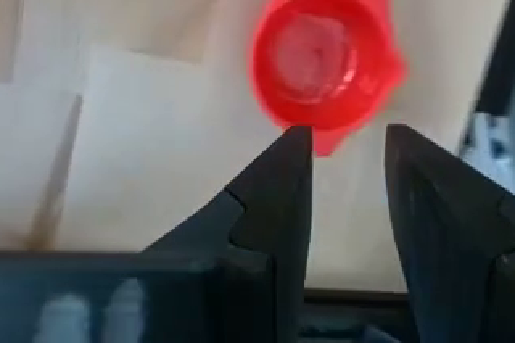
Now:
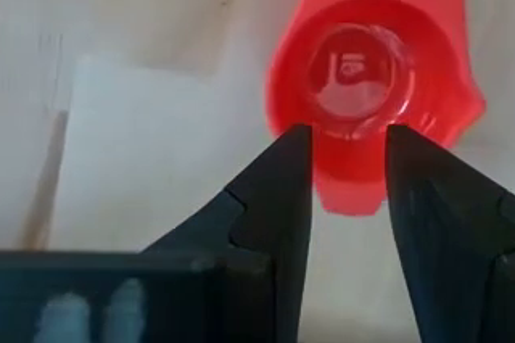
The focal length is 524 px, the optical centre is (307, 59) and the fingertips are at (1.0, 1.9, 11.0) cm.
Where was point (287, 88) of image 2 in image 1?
[263, 68]
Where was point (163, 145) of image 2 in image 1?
[161, 122]
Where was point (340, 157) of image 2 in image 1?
[303, 115]
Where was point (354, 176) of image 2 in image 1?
[315, 128]
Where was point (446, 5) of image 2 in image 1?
out of view
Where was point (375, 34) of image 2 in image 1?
[324, 21]
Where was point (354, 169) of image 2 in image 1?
[315, 122]
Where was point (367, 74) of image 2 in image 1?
[319, 53]
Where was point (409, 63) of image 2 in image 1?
[350, 43]
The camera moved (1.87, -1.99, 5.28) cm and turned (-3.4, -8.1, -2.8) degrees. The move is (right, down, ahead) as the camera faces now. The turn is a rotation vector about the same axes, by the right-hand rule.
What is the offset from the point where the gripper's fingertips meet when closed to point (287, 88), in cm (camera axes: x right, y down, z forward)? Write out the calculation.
Same point in image 1: (263, 68)
Lens distortion: small
Corrected for the turn = (263, 68) rotated by (3.4, 8.1, 2.8) degrees = (338, 37)
Disparity in x = 338 - 287 = 51 px
Pixels from centre = 338 - 307 = 31 px
Depth = (focal length * move right - pixels from centre * move ahead) / disparity = (524 * 1.87 - 31 * 5.28) / 51 = (979.88 - 163.68) / 51 = 816.2 / 51 = 16.0 cm
Right of the camera = (x - centre x) * depth / focal length = (287 - 307) * 16.0 / 524 = -0.6 cm
Down from the camera = (y - centre y) * depth / focal length = (88 - 59) * 16.0 / 524 = 0.9 cm
Offset = (right, down, depth) - fingertips = (-0.6, 0.9, 16.0) - (1.0, 1.9, 11.0) = (-1.6, -1.0, 5.0) cm
Would the fingertips close on that exact spot? no
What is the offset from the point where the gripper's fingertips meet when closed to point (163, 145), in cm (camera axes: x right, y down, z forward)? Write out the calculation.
Same point in image 1: (161, 122)
Lens distortion: small
Corrected for the turn = (161, 122) rotated by (3.4, 8.1, 2.8) degrees = (237, 84)
Disparity in x = 237 - 163 = 74 px
Pixels from centre = 237 - 307 = -70 px
Depth = (focal length * move right - pixels from centre * move ahead) / disparity = (524 * 1.87 - (-70) * 5.28) / 74 = (979.88 - (-369.6)) / 74 = 1349.48 / 74 = 18.2 cm
Right of the camera = (x - centre x) * depth / focal length = (163 - 307) * 18.2 / 524 = -5.0 cm
Down from the camera = (y - centre y) * depth / focal length = (145 - 59) * 18.2 / 524 = 3.0 cm
Offset = (right, down, depth) - fingertips = (-5.0, 3.0, 18.2) - (1.0, 1.9, 11.0) = (-6.0, 1.1, 7.2) cm
Would the fingertips close on that exact spot? no
